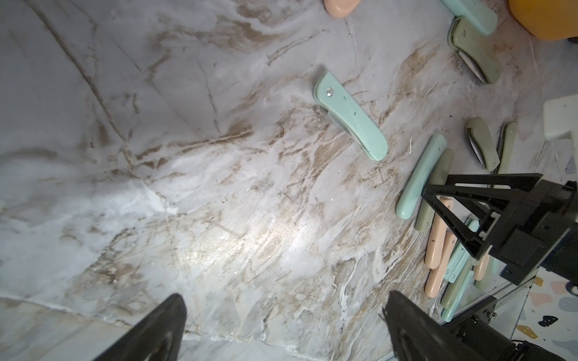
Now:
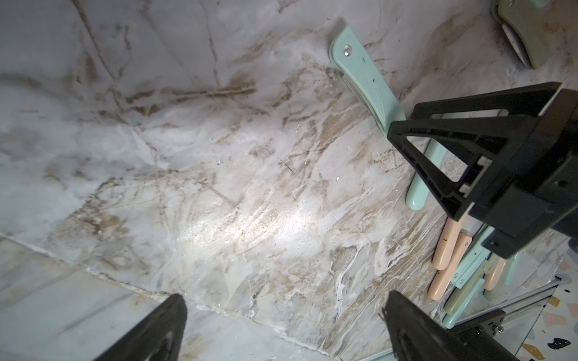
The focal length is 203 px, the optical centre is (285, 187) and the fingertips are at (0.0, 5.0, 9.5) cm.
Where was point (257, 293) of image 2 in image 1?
[267, 316]
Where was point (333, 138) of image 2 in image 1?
[325, 165]
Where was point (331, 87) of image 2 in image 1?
[319, 121]
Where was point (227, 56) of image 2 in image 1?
[225, 107]
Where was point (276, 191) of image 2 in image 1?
[278, 219]
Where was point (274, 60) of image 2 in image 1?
[267, 105]
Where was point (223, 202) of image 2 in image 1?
[230, 236]
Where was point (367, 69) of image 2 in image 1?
[348, 105]
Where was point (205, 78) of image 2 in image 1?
[207, 129]
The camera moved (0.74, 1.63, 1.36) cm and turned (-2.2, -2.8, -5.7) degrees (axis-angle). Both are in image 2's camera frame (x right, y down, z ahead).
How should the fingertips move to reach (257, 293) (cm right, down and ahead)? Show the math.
Same point in image 1: (267, 316)
Lens distortion: small, but non-square pixels can throw off triangulation
Depth ≈ 19.7 cm
Right of the camera ≈ -2.7 cm
Down from the camera ≈ 9.6 cm
From the fingertips = (right, down, depth) − fingertips = (-2.7, 9.6, 19.7) − (0.0, 5.0, 9.5) = (-2.7, 4.6, 10.2) cm
Between the fingers? no
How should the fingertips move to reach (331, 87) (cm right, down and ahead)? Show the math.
Same point in image 1: (319, 121)
Lens distortion: small
Without the rotation = (319, 121) rotated by (2.2, 2.8, 5.7) degrees = (337, 116)
Disparity in y = 116 − 87 = 29 px
Pixels from centre = 116 − 187 = -71 px
Depth = (focal length × move down − pixels from centre × move ahead) ÷ disparity = (203 × 1.63 − (-71) × 1.36) ÷ 29 = (330.89 − (-96.56)) ÷ 29 = 427.45 ÷ 29 = 14.7 cm
Right of the camera ≈ 3.4 cm
Down from the camera ≈ -6.8 cm
From the fingertips = (right, down, depth) − fingertips = (3.4, -6.8, 14.7) − (0.0, 5.0, 9.5) = (3.4, -11.8, 5.2) cm
Between the fingers? no
